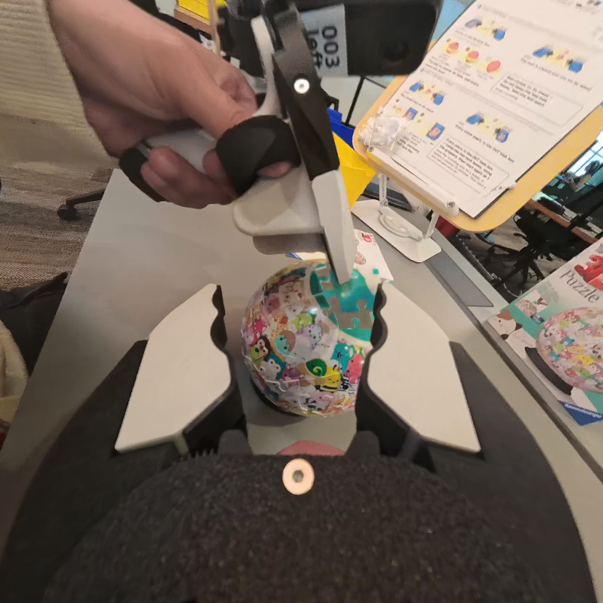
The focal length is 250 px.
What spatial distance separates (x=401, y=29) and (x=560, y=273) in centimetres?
43.0

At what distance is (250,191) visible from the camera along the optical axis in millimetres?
132

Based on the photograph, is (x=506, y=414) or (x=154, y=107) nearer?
(x=506, y=414)

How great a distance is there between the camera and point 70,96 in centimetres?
12.1

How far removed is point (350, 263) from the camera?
0.137 metres

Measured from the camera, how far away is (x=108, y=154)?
15.1 cm

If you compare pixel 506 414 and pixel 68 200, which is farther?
pixel 68 200

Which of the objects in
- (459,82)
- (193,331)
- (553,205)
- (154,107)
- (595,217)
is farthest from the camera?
(595,217)

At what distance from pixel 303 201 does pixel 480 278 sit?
63.0 cm

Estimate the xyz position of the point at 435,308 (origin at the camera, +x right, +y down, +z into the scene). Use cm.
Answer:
(23.7, 1.2, 44.8)

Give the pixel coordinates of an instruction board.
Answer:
[489, 114]

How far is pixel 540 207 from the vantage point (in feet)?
6.032

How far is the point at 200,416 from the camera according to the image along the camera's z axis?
63 millimetres

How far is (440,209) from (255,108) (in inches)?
16.00

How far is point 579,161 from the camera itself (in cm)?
337.1

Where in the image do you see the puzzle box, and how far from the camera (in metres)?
[571, 343], 0.376 metres

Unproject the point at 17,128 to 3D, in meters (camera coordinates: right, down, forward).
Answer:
(-0.150, -0.091, 0.134)

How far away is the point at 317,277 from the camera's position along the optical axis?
0.578 feet

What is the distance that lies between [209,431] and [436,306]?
47.1cm
